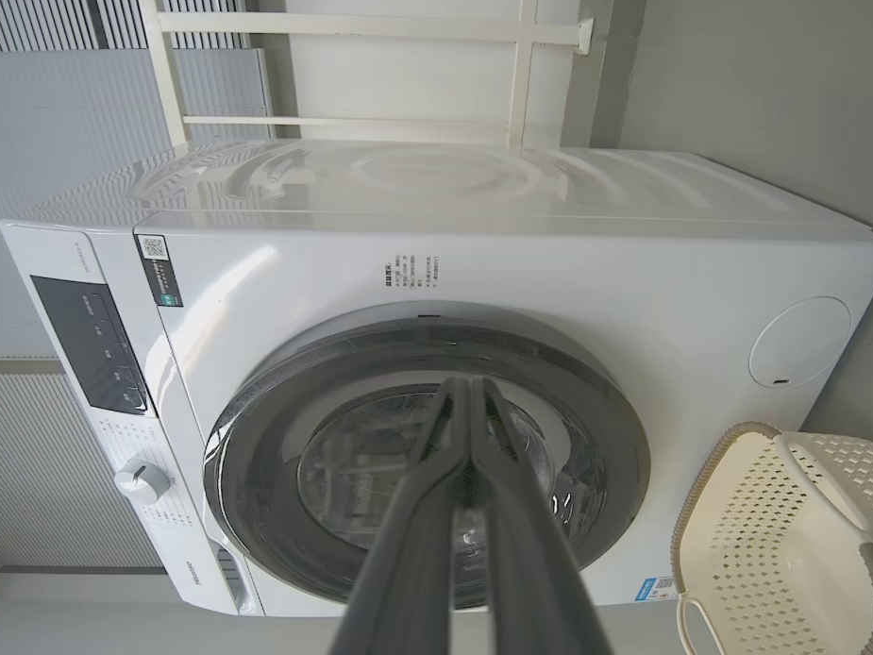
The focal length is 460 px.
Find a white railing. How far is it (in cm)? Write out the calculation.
Location: (520, 33)
Opposite edges: (153, 62), (530, 62)
Size in pixels = 530 − 153 = 377 px
Actual size ≈ 78.5 cm
Distance from the camera = focal length × actual size / size in pixels = 460 × 78.5 / 377 = 95.8 cm
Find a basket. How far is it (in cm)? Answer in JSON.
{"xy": [835, 562], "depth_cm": 50.2}
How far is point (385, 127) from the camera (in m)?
1.066
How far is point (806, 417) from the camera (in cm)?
48.6
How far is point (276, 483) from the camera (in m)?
0.478
